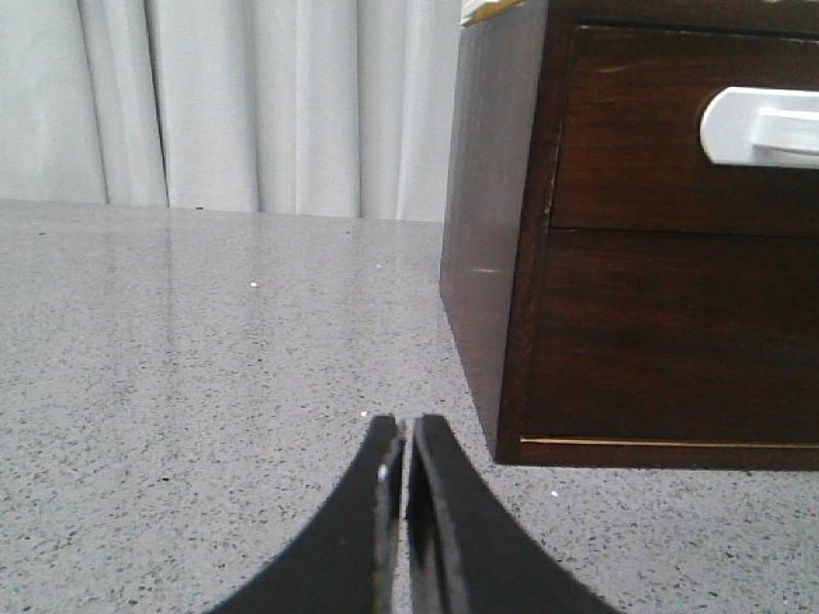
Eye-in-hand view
Q: Is the gripper pointing at the drawer @ (640, 154) tightly enough, meaning within 0.05 metres? Yes or no?
A: No
Q: How far is it from the fingertips to the white handle @ (762, 128) in m?
A: 0.210
Q: How far is the drawer @ (640, 154) beyond where the jaws currently end, along the gripper axis in m?
A: 0.160
